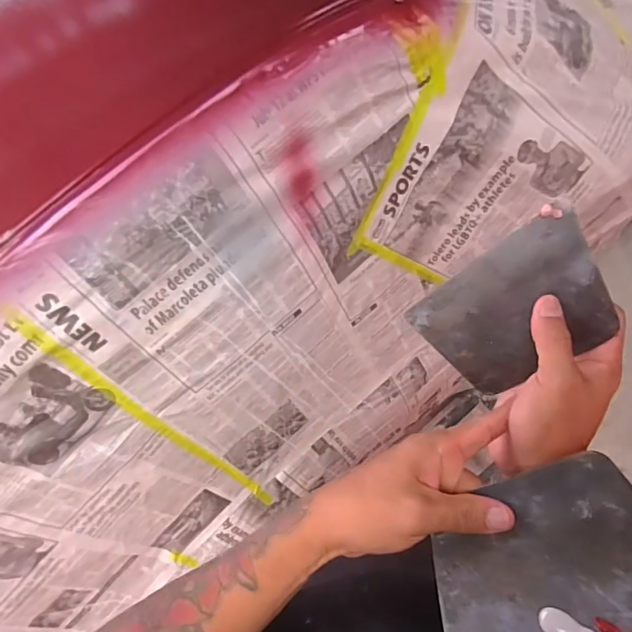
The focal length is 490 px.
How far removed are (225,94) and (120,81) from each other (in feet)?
3.966

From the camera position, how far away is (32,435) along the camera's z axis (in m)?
0.639

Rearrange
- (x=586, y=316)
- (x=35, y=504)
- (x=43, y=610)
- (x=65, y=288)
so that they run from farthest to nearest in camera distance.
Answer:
(x=43, y=610)
(x=35, y=504)
(x=65, y=288)
(x=586, y=316)

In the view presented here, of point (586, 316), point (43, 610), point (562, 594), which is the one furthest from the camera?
point (43, 610)

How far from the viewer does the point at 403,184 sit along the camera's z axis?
30.04 inches

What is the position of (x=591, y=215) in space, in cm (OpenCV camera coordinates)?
(52.0, -18.1, 91.7)

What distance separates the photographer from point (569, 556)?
24.9 cm

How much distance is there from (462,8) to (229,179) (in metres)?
0.409

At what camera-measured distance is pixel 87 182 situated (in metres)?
0.624

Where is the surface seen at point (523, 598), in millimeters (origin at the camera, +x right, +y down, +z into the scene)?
(118, 160, 249)

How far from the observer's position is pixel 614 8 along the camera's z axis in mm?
930

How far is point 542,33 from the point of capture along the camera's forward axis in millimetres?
786

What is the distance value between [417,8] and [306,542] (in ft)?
2.253

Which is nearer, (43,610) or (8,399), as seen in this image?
(8,399)

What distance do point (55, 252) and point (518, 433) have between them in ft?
1.758

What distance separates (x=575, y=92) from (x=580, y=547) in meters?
0.791

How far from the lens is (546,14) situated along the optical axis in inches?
32.23

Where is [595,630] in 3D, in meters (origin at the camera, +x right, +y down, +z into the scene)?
(0.146, 0.164, 0.224)

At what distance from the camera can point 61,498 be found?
69.5cm

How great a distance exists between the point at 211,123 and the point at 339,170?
173mm

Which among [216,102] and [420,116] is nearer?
[216,102]

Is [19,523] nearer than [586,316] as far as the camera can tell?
No

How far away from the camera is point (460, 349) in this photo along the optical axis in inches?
14.82
